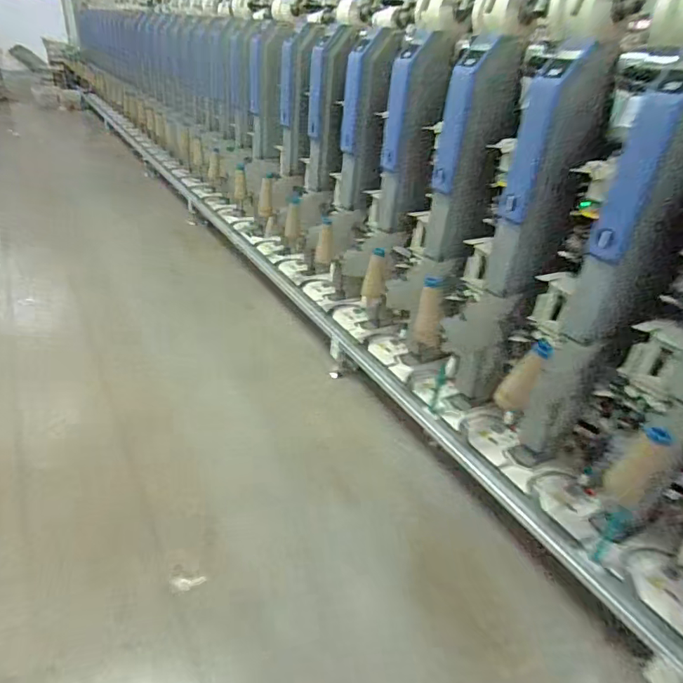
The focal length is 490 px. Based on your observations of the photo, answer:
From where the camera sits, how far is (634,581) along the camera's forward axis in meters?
1.32

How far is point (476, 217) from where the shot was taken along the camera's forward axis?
1.64 metres

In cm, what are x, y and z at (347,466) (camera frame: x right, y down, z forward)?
(2.2, 52.8, 204.7)

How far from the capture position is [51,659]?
1.20m

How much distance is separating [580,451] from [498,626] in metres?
0.57

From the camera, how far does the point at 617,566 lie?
1.35 meters

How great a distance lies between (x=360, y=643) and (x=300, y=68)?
2.34 metres

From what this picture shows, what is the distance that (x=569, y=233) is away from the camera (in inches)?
54.11

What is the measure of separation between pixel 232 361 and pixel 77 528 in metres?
1.08

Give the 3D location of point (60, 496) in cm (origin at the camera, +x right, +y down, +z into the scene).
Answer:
(-94.7, 52.2, 159.4)

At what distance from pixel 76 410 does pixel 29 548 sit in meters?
0.69

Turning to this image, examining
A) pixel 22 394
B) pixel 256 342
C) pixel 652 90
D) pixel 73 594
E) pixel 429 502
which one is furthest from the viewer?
pixel 256 342

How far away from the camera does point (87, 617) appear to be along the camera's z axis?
1.29 m

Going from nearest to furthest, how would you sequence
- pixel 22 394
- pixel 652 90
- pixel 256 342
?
1. pixel 652 90
2. pixel 22 394
3. pixel 256 342

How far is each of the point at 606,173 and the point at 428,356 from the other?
98.8 centimetres

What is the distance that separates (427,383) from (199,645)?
117.8cm

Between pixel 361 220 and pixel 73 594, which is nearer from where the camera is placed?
pixel 73 594

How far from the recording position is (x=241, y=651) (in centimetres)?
125.6

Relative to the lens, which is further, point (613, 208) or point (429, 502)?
point (429, 502)

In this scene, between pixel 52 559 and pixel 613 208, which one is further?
pixel 52 559

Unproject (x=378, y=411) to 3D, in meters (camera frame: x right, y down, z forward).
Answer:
(0.156, 0.305, 2.112)

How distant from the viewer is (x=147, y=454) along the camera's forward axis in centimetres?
179.1

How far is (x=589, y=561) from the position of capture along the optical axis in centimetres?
138.4
